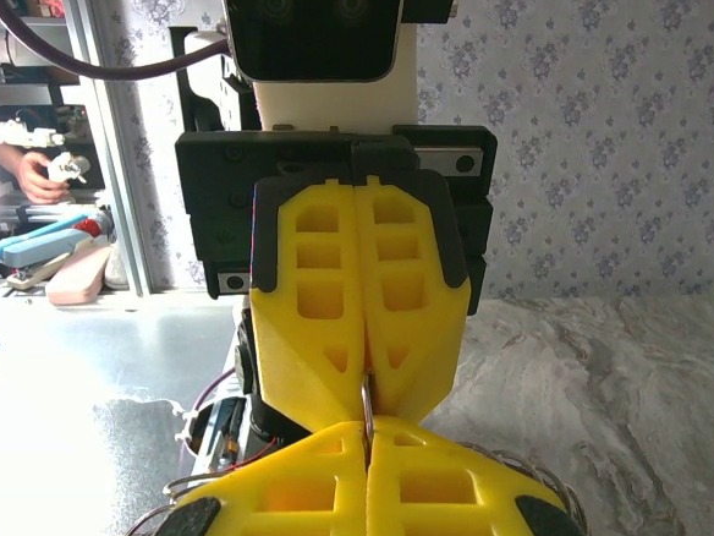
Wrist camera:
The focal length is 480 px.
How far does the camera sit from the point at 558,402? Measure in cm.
Approximately 55.9 cm
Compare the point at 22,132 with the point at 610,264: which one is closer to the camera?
The point at 610,264
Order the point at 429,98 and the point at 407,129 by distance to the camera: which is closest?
The point at 407,129
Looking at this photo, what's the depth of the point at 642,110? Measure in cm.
Approximately 70.4 cm
